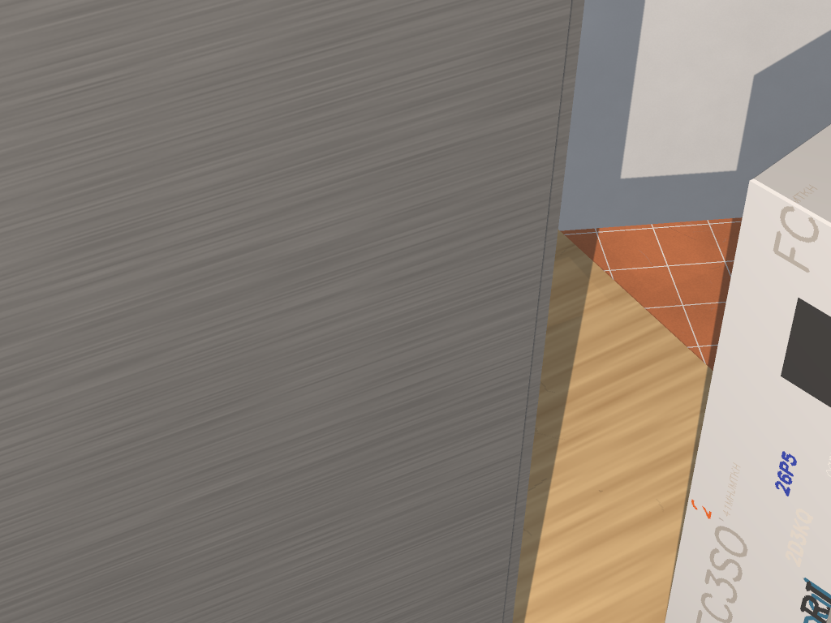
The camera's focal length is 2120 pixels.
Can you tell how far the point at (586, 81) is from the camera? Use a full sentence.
The camera is separated from the point at (586, 81) by 1.175 m.

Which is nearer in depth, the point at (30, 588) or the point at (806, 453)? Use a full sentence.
Measured from the camera, the closer of the point at (30, 588) and the point at (806, 453) is the point at (30, 588).

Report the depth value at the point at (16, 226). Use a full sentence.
Relative to the camera, the point at (16, 226) sits at a depth of 0.460 m.

